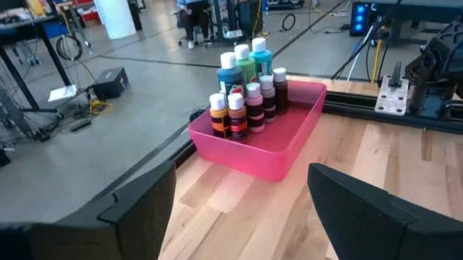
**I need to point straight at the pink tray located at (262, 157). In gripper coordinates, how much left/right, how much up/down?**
2.1 inches right / 4.4 inches down

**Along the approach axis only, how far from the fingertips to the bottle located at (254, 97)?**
14.7 inches

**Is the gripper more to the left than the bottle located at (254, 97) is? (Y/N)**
Y

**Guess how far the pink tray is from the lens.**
14.6 inches

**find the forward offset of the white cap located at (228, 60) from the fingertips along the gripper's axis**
14.4 inches

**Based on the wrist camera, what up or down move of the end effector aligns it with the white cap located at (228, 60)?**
0.7 inches up

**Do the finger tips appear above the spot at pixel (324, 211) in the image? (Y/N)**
Y

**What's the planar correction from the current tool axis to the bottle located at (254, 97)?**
2.1 inches right / 2.0 inches down

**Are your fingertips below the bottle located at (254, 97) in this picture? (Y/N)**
Y

